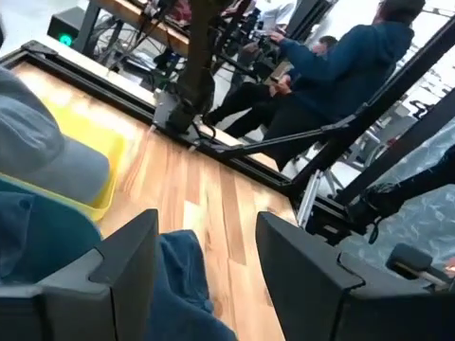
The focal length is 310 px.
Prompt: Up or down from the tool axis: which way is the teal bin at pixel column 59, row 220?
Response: down

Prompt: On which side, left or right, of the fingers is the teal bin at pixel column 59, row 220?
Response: left

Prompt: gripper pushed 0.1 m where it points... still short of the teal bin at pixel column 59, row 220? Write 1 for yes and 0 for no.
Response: 1

